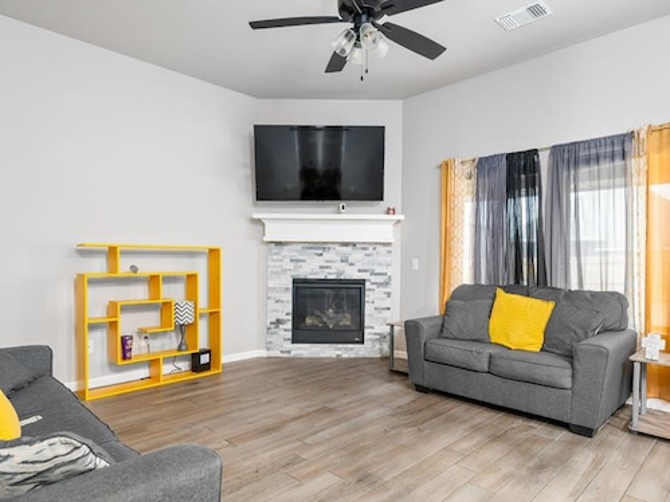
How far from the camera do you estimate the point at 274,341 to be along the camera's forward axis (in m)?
5.08

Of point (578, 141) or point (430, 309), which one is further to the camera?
point (430, 309)

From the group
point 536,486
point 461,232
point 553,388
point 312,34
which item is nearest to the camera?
point 536,486

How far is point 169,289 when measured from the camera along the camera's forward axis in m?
4.47

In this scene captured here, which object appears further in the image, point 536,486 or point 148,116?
point 148,116

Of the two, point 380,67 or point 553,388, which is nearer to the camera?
point 553,388

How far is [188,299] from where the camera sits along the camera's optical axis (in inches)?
177

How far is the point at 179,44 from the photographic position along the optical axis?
3.94 m

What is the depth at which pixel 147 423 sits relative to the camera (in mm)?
3076

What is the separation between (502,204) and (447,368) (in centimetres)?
167

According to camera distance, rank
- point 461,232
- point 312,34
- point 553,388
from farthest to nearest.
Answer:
point 461,232 > point 312,34 > point 553,388

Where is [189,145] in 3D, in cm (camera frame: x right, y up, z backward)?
(-149, 108, -462)

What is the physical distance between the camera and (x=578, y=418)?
2868 mm

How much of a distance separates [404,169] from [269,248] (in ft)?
6.02

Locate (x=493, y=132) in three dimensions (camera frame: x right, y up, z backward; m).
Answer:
(1.58, 1.18, -4.41)

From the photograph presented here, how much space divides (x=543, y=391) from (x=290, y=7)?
10.8 ft

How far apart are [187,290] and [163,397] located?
1.20 meters

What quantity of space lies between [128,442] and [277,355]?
94.7 inches

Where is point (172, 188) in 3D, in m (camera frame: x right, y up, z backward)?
(-1.62, 0.62, -4.47)

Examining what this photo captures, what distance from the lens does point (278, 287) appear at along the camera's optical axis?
16.7ft

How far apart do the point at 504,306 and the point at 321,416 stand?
69.4 inches

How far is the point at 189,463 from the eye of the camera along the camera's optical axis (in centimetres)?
112

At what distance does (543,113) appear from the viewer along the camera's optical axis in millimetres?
4034
